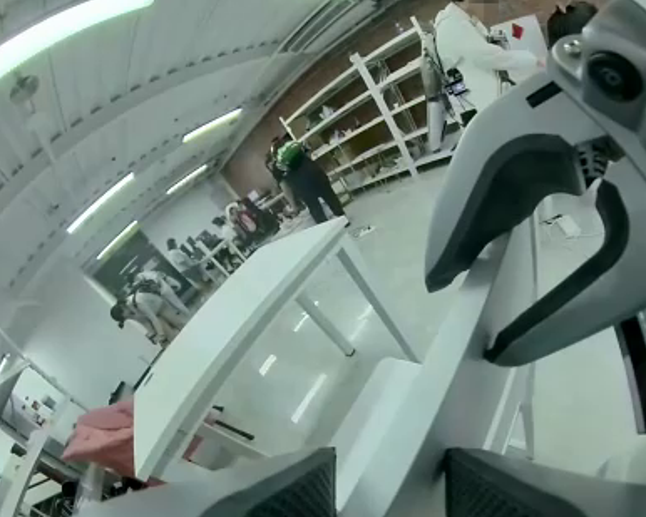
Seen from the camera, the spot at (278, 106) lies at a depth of 510.9 centimetres.
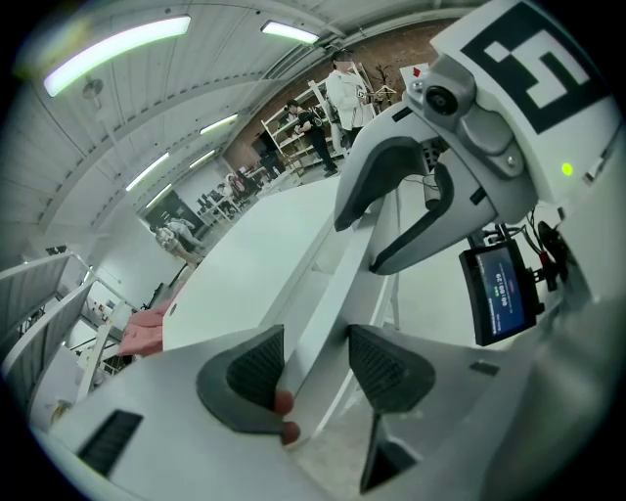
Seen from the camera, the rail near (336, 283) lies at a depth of 10.6 centimetres.
